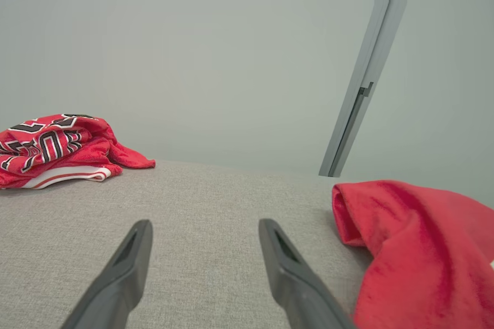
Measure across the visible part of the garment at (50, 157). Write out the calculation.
Physical span: about 8.5 cm
Edges: (46, 116), (54, 182)
Span in the image = sqrt((54 - 46)^2 + (182 - 116)^2) = 66 px
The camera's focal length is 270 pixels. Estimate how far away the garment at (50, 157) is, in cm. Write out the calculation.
Depth = focal length * physical span / span in the image = 270 * 8.5 / 66 = 34.8 cm
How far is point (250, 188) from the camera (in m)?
0.38
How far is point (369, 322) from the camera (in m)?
0.18
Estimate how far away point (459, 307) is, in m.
0.16
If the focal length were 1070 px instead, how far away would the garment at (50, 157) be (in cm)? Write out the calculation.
Depth = focal length * physical span / span in the image = 1070 * 8.5 / 66 = 137.8 cm
